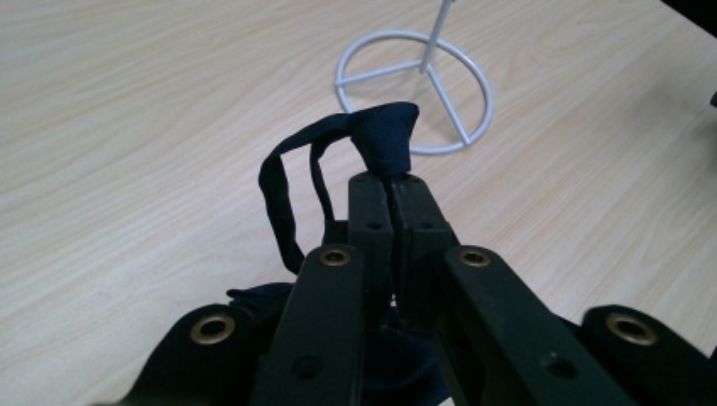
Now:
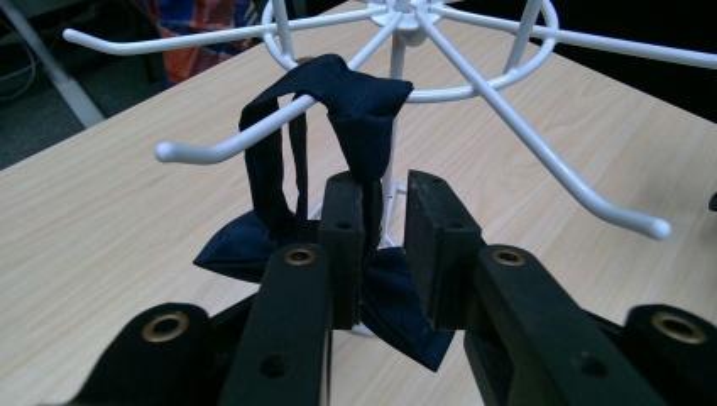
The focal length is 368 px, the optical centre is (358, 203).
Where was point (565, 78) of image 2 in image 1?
out of view
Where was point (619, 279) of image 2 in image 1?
[621, 150]
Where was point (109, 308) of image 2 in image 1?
[155, 88]
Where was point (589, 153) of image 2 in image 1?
[614, 50]
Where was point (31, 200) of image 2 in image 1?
out of view
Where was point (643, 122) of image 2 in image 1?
[667, 35]
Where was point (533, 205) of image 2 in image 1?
[557, 80]
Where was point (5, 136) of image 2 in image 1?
out of view
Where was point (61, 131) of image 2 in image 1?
out of view
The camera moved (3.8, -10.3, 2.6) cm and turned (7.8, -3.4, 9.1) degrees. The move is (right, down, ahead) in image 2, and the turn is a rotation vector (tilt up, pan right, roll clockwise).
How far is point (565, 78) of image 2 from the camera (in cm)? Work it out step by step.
Match in image 1: out of view, so can't triangulate
Estimated depth ≈ 44.0 cm
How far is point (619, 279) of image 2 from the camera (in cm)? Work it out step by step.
Match in image 1: (621, 150)
Lens distortion: small
Without the rotation = (621, 150) rotated by (-7.8, 3.4, -9.1) degrees = (642, 155)
Shift in y = 155 − 279 = -124 px
Pixels from centre = 155 − 203 = -48 px
Depth = (focal length × move down − pixels from centre × move ahead) ÷ shift = (368 × (-10.3) − (-48) × 2.6) ÷ (-124) = (-3790.4 − (-124.8)) ÷ (-124) = -3665.6 ÷ (-124) = 29.6 cm
